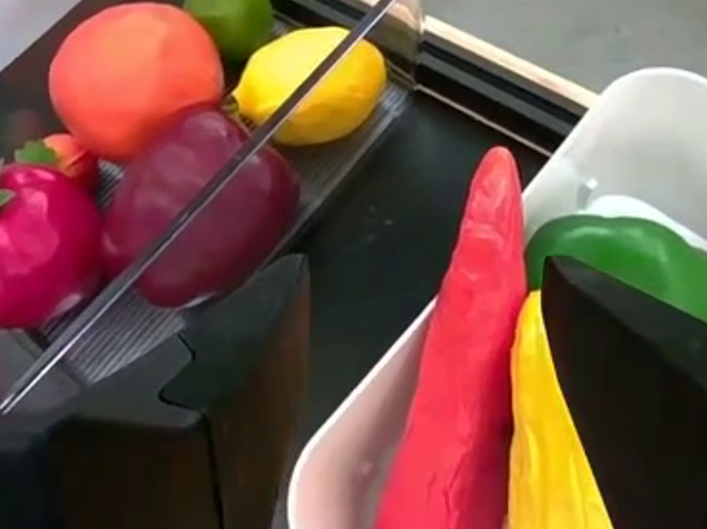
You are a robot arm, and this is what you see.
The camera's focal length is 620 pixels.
**Does the lemon at (342, 104) sit on the left-hand side of the gripper in this picture?
A: Yes B: No**
A

**How far is the lemon at (342, 104) beyond where the jaws currently end, along the gripper axis?
A: 7.1 inches B: 3.2 inches**
A

